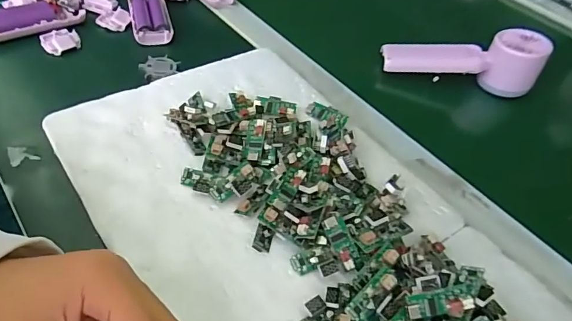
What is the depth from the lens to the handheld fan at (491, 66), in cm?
46.1
